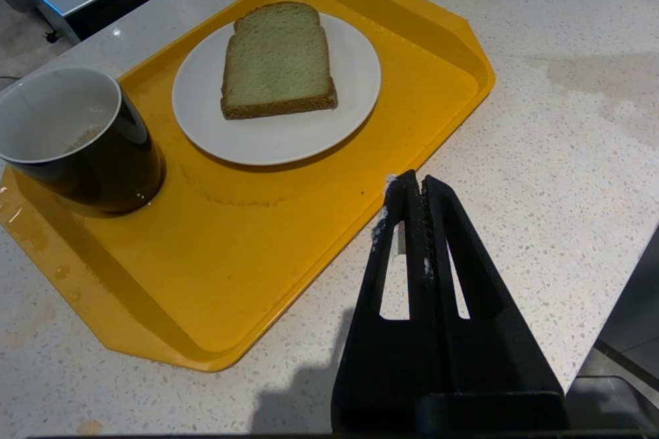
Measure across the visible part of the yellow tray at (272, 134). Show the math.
Actual size ~ 42.9 cm
Opposite edges: (71, 306), (429, 1)
Size in the image = sqrt((429 - 71)**2 + (306 - 1)**2) = 470 px
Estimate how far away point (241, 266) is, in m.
0.348
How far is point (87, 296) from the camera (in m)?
0.309
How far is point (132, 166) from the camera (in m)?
0.338
